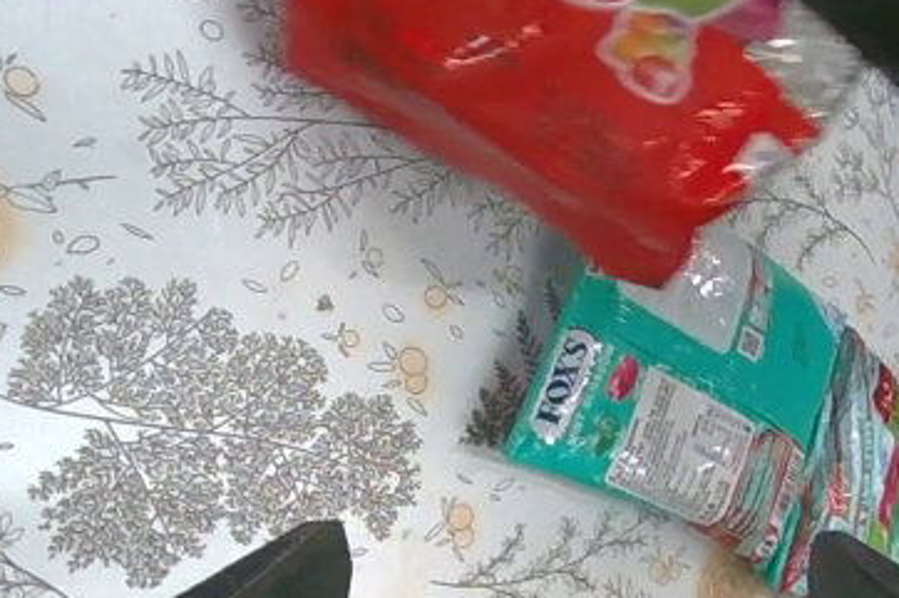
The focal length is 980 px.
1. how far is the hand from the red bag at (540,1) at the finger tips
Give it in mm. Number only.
173
